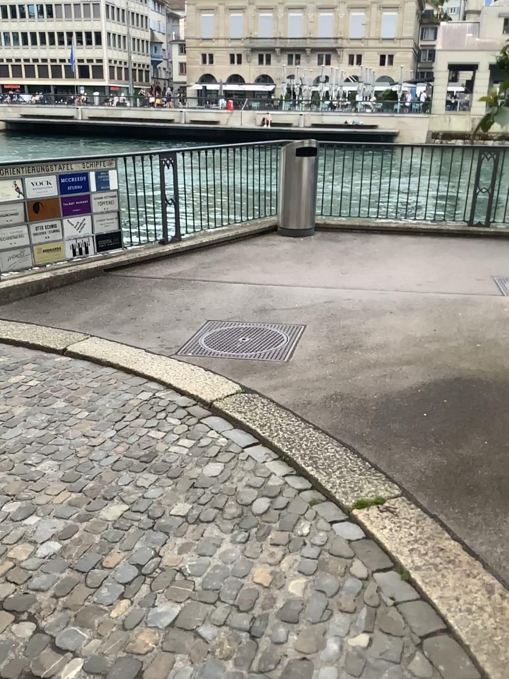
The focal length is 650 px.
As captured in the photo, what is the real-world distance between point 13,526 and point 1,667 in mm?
772

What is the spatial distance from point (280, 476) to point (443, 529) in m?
0.79

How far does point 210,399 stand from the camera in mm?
3909

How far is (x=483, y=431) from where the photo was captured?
3.36m

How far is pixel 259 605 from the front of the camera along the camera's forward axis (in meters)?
2.21

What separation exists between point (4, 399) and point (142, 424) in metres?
0.94

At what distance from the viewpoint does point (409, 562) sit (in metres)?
2.42

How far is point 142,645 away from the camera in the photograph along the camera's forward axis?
2.05 metres

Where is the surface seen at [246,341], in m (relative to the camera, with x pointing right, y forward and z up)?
(-0.05, 4.72, -0.02)

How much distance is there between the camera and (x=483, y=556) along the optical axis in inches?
95.8

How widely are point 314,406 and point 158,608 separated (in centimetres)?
174

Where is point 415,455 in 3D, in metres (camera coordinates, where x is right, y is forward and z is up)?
(0.79, 3.16, -0.57)

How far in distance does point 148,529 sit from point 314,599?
2.54 feet

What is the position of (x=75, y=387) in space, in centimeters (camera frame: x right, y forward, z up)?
(-113, 413, -31)

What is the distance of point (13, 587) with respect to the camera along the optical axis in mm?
2310

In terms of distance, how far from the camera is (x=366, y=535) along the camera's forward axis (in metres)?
2.59

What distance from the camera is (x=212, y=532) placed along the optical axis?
8.66 ft

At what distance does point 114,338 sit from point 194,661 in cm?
321
